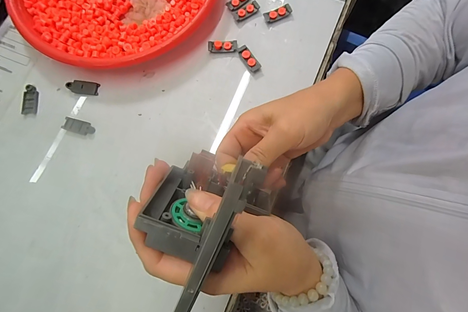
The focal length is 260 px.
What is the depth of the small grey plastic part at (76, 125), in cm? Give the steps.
Endpoints: (63, 122), (95, 131)
Physical span ≈ 3.7 cm
Apparent span = √((95 − 63)² + (131 − 122)²) = 33 px
Depth = focal length × physical span ÷ apparent span = 260 × 3.7 ÷ 33 = 29.2 cm
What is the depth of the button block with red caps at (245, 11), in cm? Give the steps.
Endpoints: (234, 18), (258, 3)
Physical span ≈ 3.5 cm
Apparent span = √((258 − 234)² + (18 − 3)²) = 28 px
Depth = focal length × physical span ÷ apparent span = 260 × 3.5 ÷ 28 = 32.5 cm
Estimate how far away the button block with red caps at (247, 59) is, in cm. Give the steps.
Endpoints: (239, 47), (257, 71)
Physical span ≈ 3.6 cm
Apparent span = √((257 − 239)² + (71 − 47)²) = 30 px
Depth = focal length × physical span ÷ apparent span = 260 × 3.6 ÷ 30 = 31.2 cm
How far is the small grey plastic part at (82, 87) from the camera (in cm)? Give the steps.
Endpoints: (65, 86), (98, 90)
Physical span ≈ 3.9 cm
Apparent span = √((98 − 65)² + (90 − 86)²) = 33 px
Depth = focal length × physical span ÷ apparent span = 260 × 3.9 ÷ 33 = 30.7 cm
